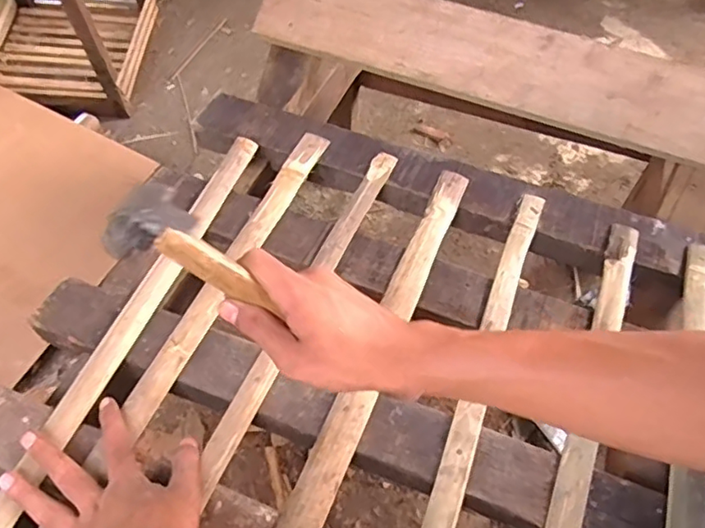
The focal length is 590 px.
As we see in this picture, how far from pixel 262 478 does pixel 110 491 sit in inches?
13.61

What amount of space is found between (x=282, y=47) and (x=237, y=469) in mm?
536

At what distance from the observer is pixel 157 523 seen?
0.397 metres

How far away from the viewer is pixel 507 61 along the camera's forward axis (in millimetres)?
644

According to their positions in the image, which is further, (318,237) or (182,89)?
(182,89)

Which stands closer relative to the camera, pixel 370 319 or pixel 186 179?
pixel 370 319

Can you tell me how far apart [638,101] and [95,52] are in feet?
2.981

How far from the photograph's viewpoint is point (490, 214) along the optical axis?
616 mm

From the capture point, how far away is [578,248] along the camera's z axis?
23.56 inches

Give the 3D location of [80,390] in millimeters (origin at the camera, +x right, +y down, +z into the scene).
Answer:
(-230, 107, 498)

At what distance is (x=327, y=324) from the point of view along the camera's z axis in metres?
0.367

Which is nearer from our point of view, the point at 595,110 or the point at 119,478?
the point at 119,478

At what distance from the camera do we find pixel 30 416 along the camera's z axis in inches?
19.58

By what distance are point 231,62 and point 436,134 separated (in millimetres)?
492

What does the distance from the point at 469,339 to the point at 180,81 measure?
110.5 cm

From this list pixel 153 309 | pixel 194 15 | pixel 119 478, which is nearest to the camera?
pixel 119 478

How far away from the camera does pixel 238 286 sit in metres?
0.379

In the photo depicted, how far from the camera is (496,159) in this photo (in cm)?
113.9

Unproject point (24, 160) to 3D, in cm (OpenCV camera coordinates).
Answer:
(-54.9, -17.4, 98.9)

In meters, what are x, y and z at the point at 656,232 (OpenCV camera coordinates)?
(0.318, -0.033, 0.607)

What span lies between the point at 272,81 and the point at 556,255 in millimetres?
396

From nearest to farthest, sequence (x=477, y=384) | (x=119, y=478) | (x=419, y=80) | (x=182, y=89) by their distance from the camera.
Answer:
(x=477, y=384), (x=119, y=478), (x=419, y=80), (x=182, y=89)

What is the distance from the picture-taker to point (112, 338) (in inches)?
20.69
